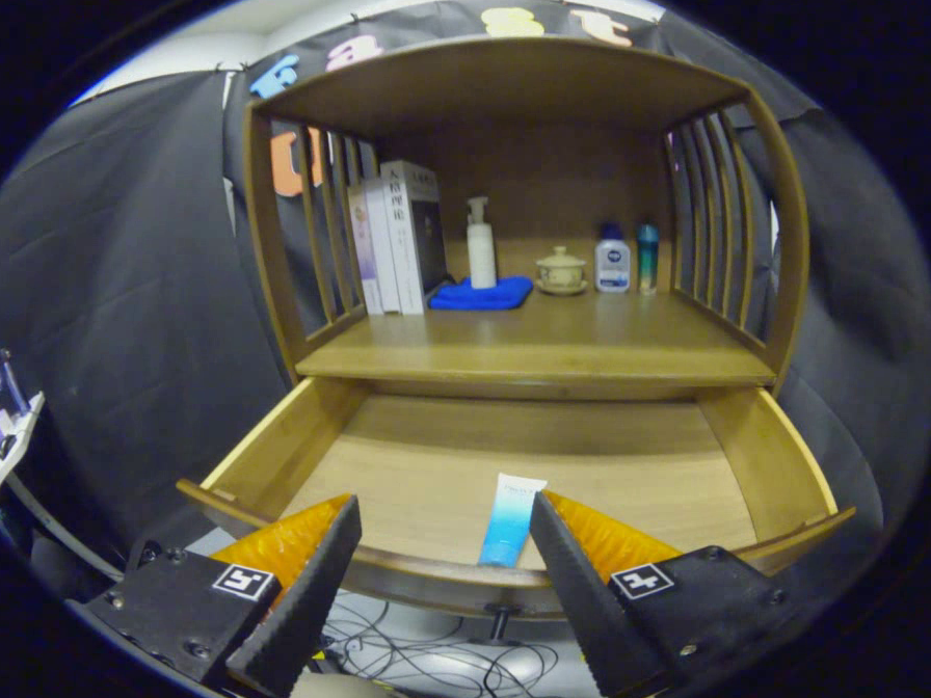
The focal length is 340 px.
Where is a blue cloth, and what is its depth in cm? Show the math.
Position in the image: (457, 296)
Opposite edges: (433, 294), (529, 292)
Size in pixels = √((529 - 433)² + (294 - 292)²) = 96 px
True size ≈ 14.7 cm
Depth = focal length · true size / size in pixels = 340 · 14.7 / 96 = 52.1 cm
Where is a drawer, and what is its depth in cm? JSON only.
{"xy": [693, 467], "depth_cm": 27.4}
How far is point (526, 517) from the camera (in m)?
0.271
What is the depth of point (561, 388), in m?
0.425
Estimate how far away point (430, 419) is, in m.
0.432
